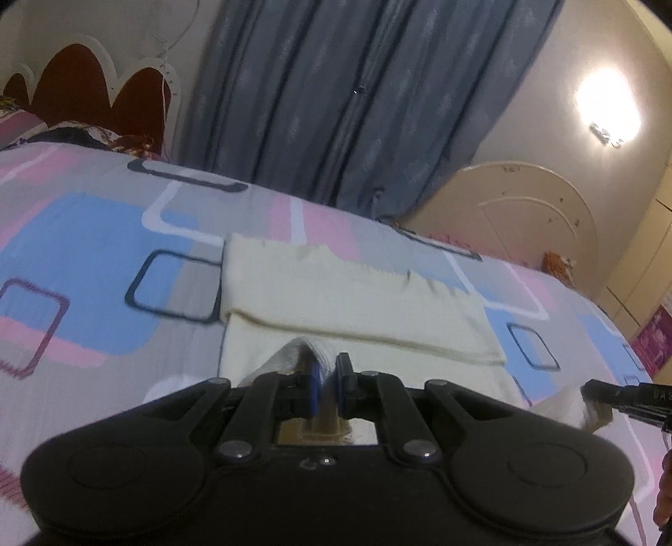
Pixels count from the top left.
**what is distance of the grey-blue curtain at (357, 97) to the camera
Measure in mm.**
Approximately 1175 mm.

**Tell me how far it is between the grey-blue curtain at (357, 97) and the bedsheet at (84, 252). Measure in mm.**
Approximately 1247 mm.

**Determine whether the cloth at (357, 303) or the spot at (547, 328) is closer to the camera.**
The cloth at (357, 303).

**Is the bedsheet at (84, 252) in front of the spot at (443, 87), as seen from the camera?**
Yep.

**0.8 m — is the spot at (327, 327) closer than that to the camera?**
Yep.

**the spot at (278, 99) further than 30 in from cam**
Yep.

